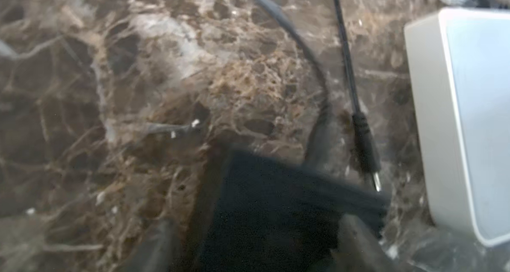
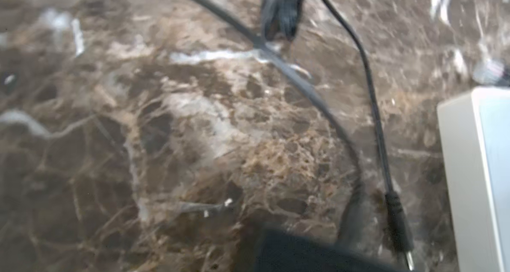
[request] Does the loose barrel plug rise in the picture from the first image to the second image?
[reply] No.
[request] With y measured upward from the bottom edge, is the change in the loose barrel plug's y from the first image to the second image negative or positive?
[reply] Negative.
